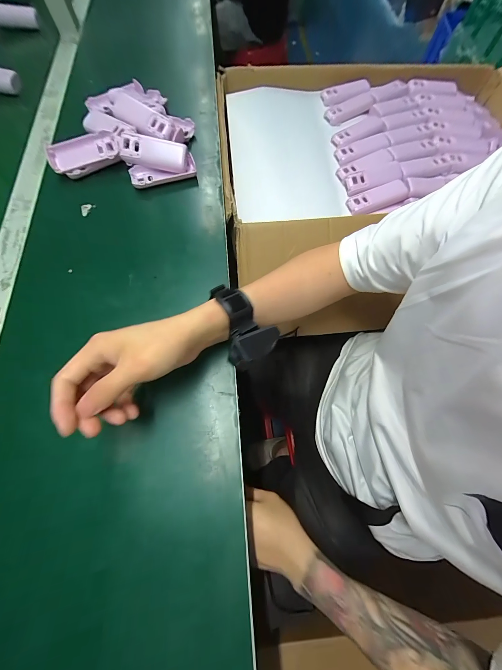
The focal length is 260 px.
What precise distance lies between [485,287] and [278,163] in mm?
755

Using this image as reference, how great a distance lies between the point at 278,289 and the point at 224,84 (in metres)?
0.55

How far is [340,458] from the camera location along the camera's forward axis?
0.37 metres

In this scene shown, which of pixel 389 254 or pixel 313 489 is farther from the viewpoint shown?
pixel 313 489

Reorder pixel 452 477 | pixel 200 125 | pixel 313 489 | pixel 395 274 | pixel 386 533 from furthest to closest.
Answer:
1. pixel 200 125
2. pixel 313 489
3. pixel 386 533
4. pixel 395 274
5. pixel 452 477

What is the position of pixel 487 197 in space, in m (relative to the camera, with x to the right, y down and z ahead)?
(0.196, -0.114, 0.215)

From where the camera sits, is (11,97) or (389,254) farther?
(11,97)

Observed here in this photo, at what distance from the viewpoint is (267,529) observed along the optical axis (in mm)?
331

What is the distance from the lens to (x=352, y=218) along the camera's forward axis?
0.43m

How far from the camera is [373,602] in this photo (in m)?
0.27

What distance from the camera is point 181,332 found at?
0.25 meters

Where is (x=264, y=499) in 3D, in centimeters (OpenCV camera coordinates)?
(1.8, 23.0, 36.3)

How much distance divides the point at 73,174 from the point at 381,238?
480 millimetres

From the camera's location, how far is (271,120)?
0.64 metres

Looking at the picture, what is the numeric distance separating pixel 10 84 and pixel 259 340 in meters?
0.71

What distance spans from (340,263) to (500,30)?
1595 mm

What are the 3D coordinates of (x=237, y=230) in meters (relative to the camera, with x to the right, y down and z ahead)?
(-0.023, -0.171, 0.424)

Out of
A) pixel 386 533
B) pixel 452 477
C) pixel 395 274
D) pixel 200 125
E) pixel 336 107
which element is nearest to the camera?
pixel 452 477

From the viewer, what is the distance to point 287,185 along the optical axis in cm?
85.9

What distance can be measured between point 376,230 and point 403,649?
43.3cm

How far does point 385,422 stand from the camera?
31.8cm

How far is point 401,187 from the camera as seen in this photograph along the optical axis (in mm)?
477

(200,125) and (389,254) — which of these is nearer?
(389,254)
